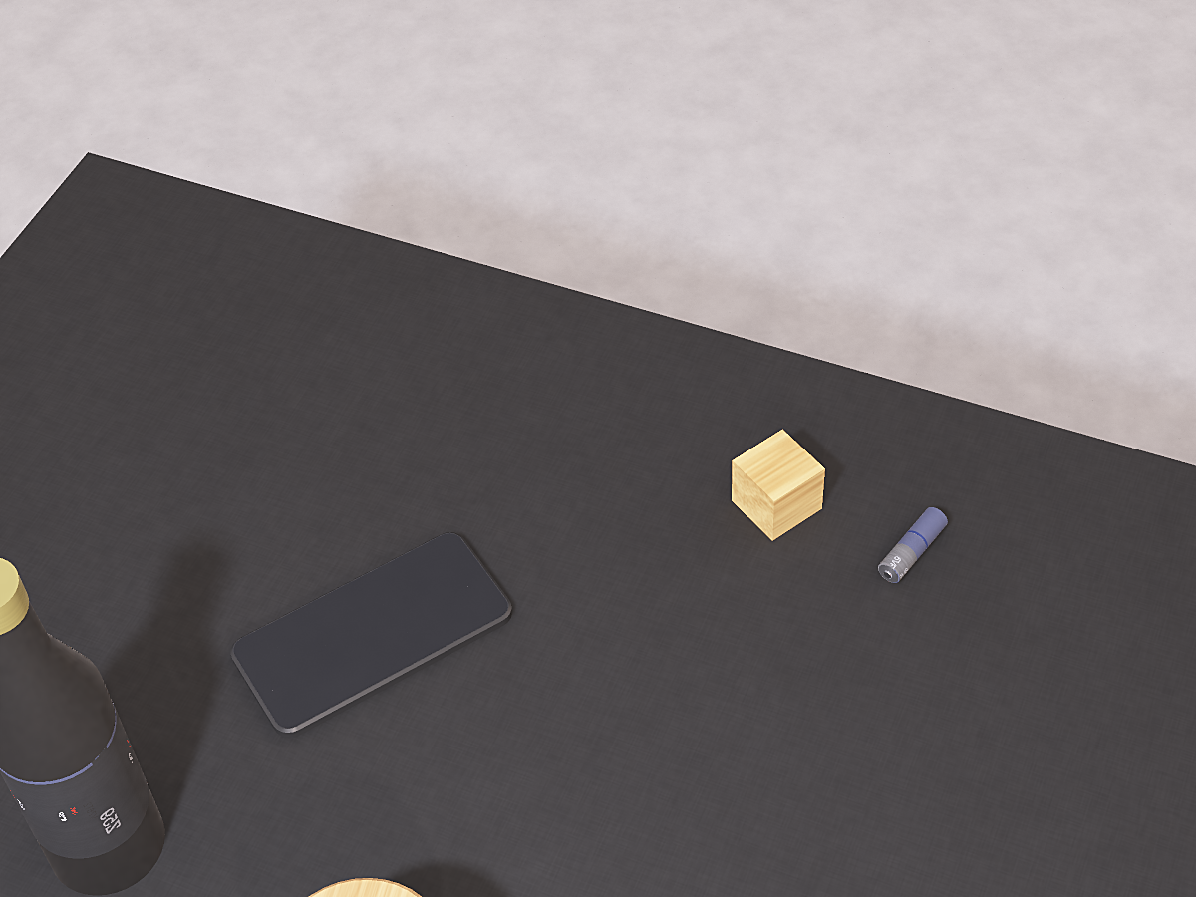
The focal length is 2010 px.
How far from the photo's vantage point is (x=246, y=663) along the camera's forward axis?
3.591ft

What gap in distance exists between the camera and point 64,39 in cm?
290.1

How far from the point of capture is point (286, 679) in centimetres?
108.7

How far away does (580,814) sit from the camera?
103.8cm

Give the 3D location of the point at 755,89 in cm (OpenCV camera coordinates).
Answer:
(21.8, -49.7, 277.5)

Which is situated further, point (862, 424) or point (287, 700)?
point (862, 424)

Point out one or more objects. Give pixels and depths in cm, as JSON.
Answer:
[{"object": "battery", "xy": [912, 544], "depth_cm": 112.0}]

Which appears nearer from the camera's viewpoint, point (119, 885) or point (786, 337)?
point (119, 885)

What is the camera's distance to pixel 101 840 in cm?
98.0

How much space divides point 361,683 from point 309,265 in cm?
32.9

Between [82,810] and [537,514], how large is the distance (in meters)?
0.324

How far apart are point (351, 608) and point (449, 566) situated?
6.0 centimetres

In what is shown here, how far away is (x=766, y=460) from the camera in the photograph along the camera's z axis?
113.2 cm

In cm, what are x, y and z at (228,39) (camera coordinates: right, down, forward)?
(-53.1, -58.9, 288.7)

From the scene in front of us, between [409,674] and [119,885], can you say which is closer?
[119,885]

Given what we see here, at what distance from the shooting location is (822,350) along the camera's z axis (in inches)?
97.14

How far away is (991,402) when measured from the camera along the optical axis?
7.890 ft

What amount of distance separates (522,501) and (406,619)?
0.350 ft
